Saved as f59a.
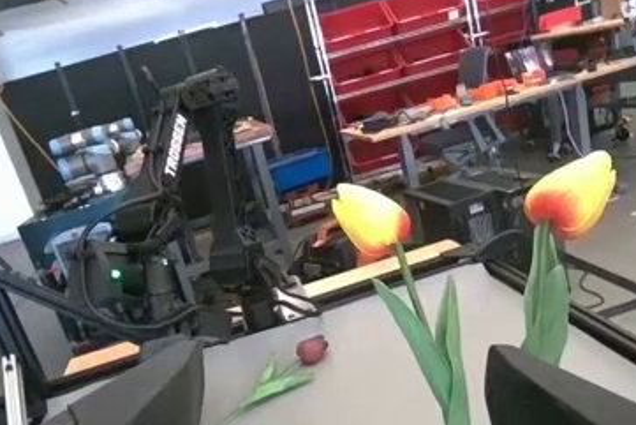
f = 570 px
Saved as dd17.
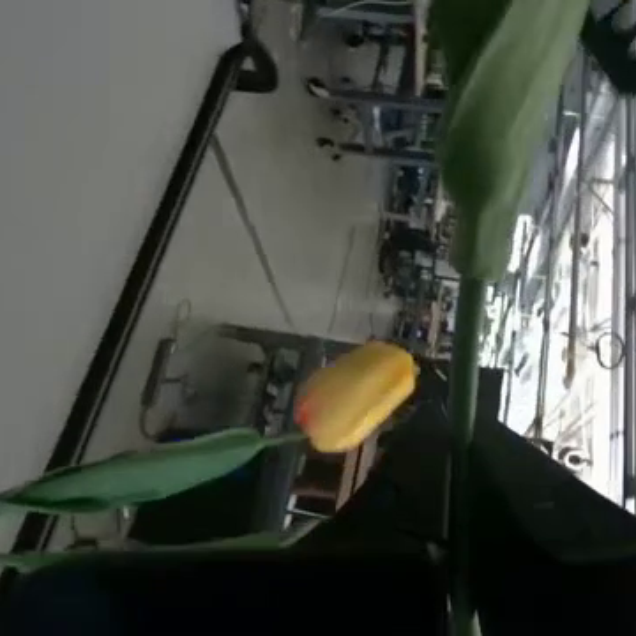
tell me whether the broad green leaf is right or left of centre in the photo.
right
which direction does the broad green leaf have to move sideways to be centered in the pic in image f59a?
left
